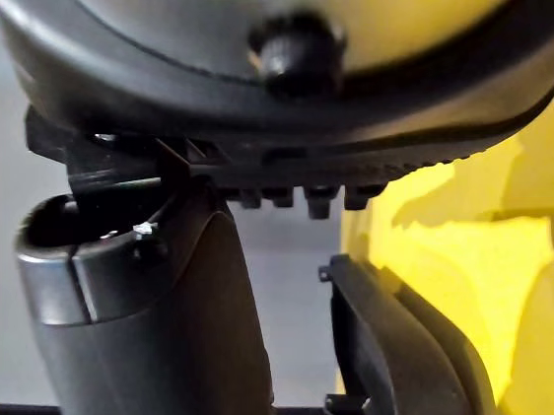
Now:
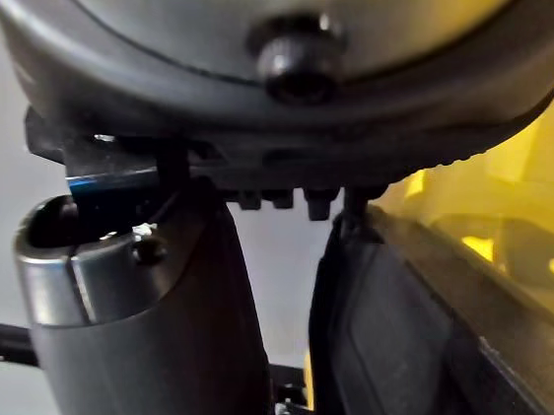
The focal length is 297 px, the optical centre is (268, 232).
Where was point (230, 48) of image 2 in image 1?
on the gripper
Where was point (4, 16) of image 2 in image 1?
on the gripper
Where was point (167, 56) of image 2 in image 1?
on the gripper
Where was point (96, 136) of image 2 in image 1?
on the gripper
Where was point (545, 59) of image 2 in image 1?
on the gripper
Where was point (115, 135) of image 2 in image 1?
on the gripper
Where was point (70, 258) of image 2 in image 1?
on the gripper
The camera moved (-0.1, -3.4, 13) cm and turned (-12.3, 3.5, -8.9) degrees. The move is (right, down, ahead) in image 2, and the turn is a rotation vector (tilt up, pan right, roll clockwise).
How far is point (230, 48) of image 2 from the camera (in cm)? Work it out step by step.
Match in image 1: it moves with the camera, so can't triangulate
Estimated depth ≈ 4.5 cm
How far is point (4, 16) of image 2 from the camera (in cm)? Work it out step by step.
Match in image 1: it moves with the camera, so can't triangulate
Estimated depth ≈ 4.6 cm
